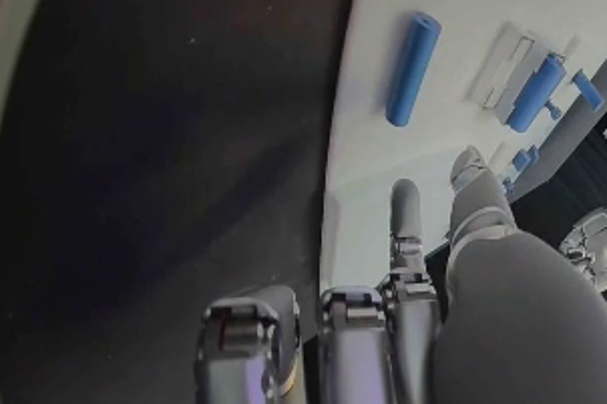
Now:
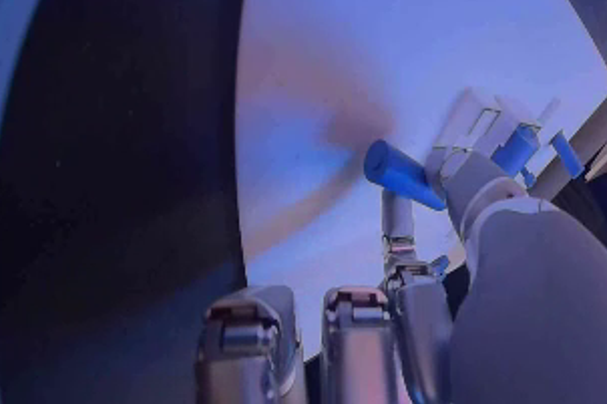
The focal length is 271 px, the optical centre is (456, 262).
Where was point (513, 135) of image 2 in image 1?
[544, 62]
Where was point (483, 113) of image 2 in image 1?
[521, 42]
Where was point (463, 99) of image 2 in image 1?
[503, 31]
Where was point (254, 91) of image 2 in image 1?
[364, 7]
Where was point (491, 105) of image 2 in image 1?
[527, 35]
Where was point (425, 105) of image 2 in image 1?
[476, 34]
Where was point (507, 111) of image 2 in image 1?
[539, 41]
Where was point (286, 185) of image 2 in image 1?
[372, 94]
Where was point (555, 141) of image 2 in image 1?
[577, 79]
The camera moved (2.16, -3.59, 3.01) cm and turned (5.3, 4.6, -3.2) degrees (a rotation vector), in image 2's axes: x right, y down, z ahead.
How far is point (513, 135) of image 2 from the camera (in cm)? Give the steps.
Same point in image 1: (544, 62)
Lens distortion: too large to triangulate
Estimated depth ~ 16.4 cm
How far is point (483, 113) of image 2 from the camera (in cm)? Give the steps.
Same point in image 1: (521, 42)
Lens distortion: too large to triangulate
Estimated depth ~ 13.6 cm
